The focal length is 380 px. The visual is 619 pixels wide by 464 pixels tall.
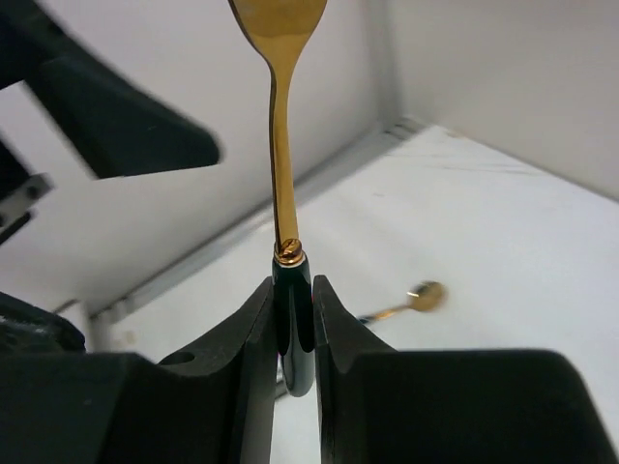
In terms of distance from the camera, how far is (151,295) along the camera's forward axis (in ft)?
2.18

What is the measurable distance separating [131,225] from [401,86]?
1.919 feet

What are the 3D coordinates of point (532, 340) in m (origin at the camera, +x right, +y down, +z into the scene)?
(0.248, 0.119, 0.424)

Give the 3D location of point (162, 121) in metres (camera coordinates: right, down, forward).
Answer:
(-0.062, -0.047, 0.159)

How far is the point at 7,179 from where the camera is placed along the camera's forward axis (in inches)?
6.79

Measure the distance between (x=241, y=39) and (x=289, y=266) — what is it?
0.60 meters

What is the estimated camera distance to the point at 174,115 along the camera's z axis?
0.16m

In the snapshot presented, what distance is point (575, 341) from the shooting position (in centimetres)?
41.1

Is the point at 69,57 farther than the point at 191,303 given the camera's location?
No

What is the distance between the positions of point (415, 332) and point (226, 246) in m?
0.38

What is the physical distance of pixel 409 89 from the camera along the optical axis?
0.75m

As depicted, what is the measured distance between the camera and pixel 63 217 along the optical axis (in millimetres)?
599

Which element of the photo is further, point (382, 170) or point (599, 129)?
point (382, 170)

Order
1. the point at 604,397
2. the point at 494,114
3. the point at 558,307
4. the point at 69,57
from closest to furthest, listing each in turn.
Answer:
the point at 69,57 < the point at 604,397 < the point at 558,307 < the point at 494,114

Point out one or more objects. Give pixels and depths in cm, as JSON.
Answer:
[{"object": "spoon", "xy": [426, 295], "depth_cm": 49.8}]

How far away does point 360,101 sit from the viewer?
2.707ft

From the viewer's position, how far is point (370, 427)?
31 millimetres

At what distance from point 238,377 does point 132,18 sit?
60.1cm
